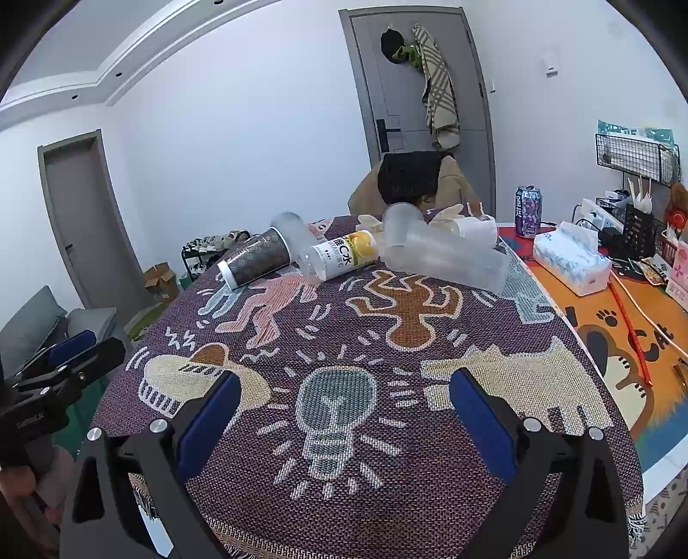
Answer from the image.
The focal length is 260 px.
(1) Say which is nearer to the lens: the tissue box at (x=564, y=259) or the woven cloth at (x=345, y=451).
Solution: woven cloth
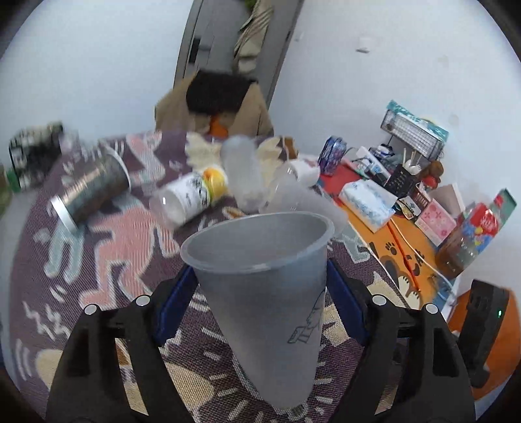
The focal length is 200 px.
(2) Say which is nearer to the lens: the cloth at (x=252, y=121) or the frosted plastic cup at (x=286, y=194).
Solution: frosted plastic cup
